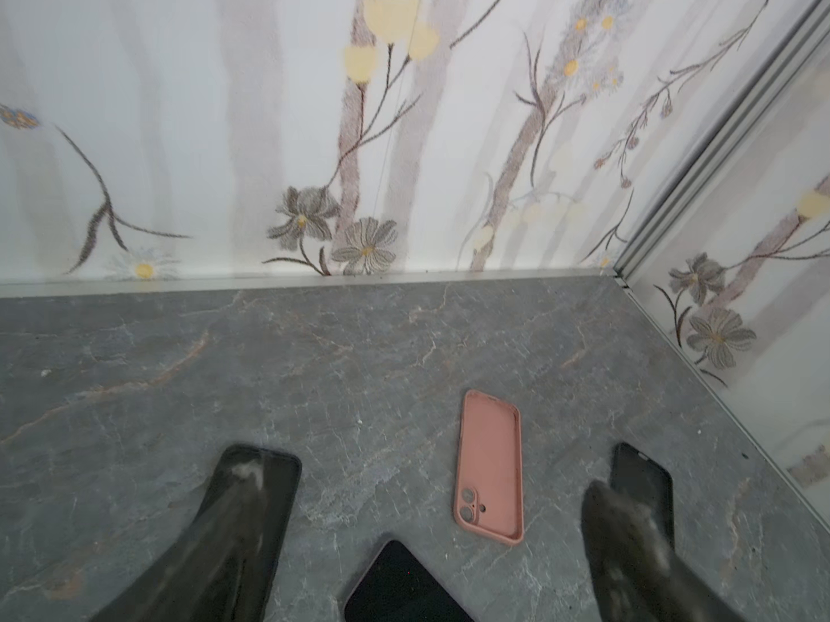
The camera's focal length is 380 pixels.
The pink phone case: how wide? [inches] 3.0 inches
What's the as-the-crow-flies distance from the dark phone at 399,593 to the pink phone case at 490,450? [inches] 6.6 inches
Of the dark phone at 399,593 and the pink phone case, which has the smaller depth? the dark phone
